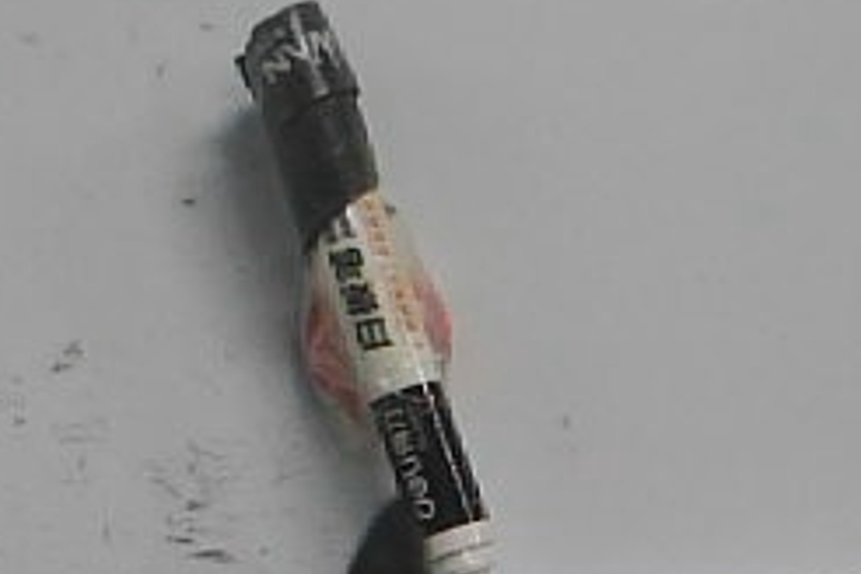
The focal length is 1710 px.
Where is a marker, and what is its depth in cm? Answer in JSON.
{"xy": [376, 316], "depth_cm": 32.2}
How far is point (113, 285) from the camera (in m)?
0.352
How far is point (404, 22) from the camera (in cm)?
36.5
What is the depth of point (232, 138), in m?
0.359
